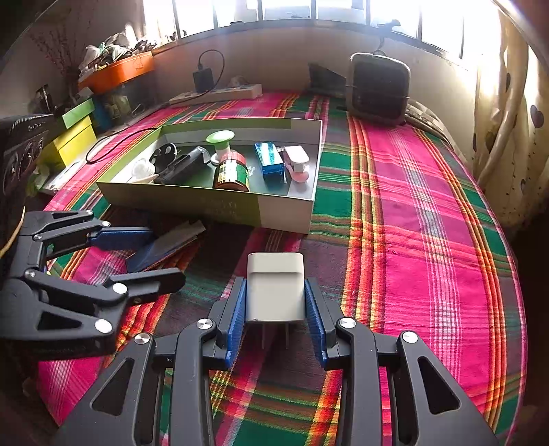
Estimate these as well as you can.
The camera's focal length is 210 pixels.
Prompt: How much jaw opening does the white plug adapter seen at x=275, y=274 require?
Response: 0.031 m

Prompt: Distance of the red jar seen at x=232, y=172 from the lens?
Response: 0.164 m

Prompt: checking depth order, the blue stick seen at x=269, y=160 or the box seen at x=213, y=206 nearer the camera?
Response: the box

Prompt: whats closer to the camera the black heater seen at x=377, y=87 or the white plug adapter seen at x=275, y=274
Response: the white plug adapter

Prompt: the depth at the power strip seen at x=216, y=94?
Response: 0.438 m

